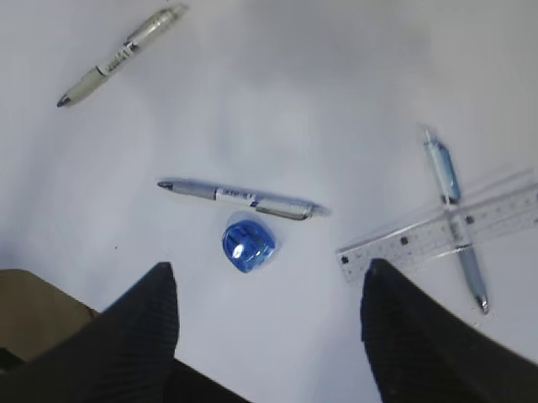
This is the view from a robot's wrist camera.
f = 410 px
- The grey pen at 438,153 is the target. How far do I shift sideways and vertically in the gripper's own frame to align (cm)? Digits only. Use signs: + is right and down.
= (13.5, 3.6)
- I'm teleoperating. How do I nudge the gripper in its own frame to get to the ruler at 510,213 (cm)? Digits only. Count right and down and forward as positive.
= (18.6, 7.5, 17.0)
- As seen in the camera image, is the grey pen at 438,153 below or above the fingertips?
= Above
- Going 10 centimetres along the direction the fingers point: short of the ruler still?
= Yes
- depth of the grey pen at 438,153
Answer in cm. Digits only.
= 31.8
